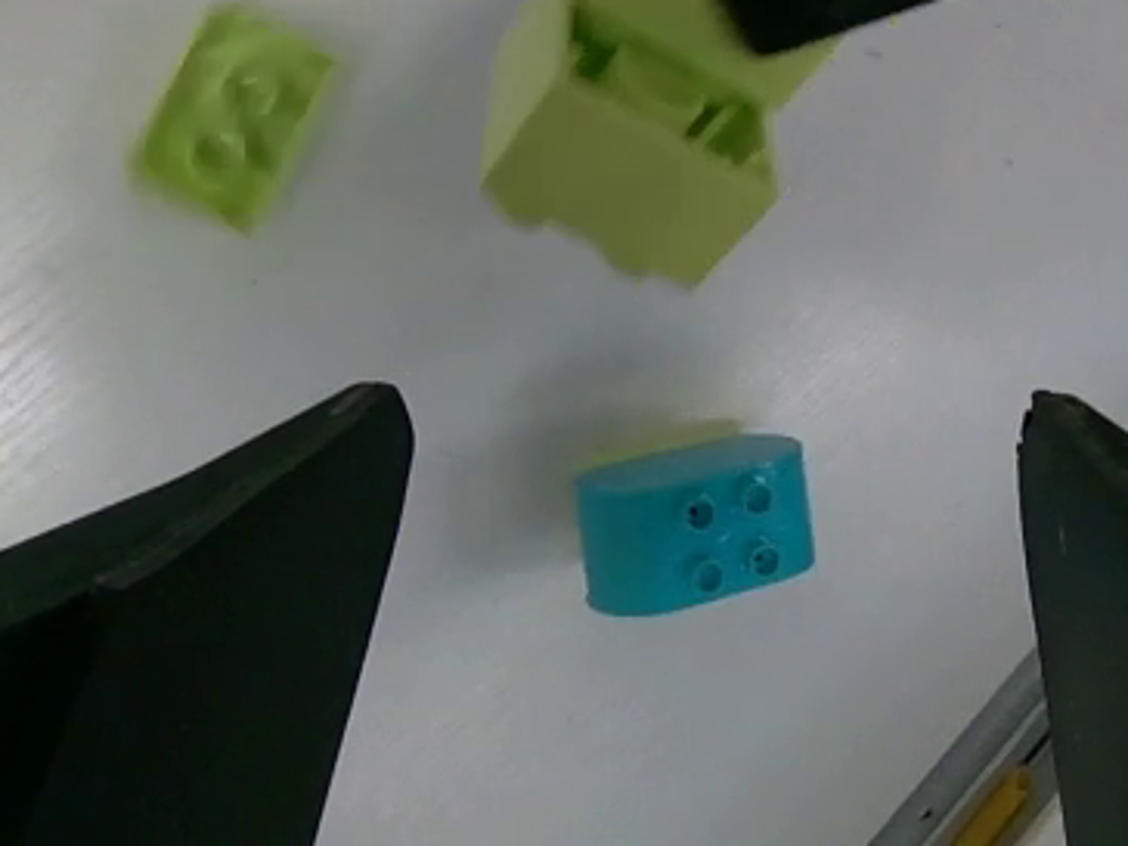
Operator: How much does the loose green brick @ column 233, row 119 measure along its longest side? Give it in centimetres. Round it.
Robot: 5 cm, roughly.
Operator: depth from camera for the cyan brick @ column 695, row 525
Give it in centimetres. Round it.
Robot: Depth: 30 cm.
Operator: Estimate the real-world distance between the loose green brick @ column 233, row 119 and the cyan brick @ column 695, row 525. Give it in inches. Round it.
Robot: Close to 6 in.
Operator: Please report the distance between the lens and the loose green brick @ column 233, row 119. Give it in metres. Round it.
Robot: That's 0.29 m.
